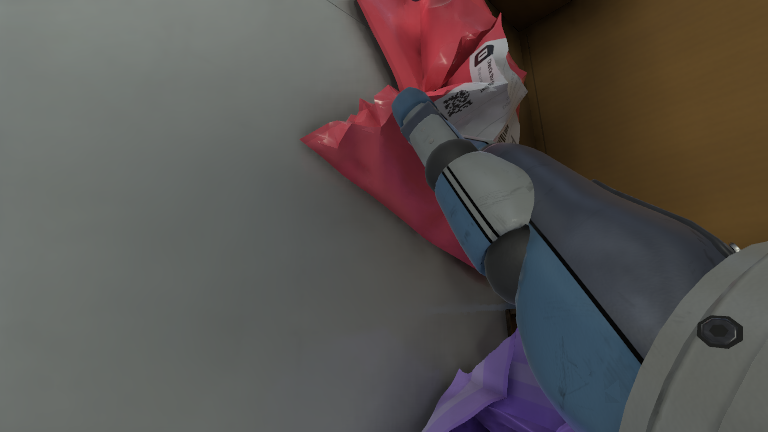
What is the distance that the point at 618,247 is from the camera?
61 millimetres

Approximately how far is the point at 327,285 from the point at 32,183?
4.34 inches

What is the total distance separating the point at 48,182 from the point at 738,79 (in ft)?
1.347

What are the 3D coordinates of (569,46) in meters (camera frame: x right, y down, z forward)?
(0.190, -0.174, 0.375)

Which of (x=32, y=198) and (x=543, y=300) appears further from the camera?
(x=32, y=198)

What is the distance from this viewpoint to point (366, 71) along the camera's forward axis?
0.229m

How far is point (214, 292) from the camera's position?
13.9 centimetres

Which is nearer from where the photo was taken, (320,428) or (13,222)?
(13,222)

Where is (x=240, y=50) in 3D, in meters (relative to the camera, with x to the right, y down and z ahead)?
(-0.067, -0.077, 0.171)

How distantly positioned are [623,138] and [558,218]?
313 millimetres

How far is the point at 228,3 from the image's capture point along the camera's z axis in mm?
172

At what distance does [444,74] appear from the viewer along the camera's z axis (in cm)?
23.7

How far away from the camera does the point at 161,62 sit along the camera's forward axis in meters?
0.145

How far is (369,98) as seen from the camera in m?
0.225

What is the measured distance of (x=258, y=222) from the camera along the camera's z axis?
0.157 meters

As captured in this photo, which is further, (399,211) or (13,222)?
(399,211)

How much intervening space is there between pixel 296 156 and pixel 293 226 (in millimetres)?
35

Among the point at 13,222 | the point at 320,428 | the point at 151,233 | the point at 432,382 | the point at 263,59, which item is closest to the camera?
the point at 13,222

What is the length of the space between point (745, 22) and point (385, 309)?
343 mm

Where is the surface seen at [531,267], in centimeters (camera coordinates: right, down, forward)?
(2.8, 1.0, 7.0)

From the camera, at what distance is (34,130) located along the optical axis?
0.374 ft

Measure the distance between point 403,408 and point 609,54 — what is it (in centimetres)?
35.8

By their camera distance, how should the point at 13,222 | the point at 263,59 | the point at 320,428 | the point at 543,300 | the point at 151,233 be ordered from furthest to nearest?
1. the point at 263,59
2. the point at 320,428
3. the point at 151,233
4. the point at 13,222
5. the point at 543,300
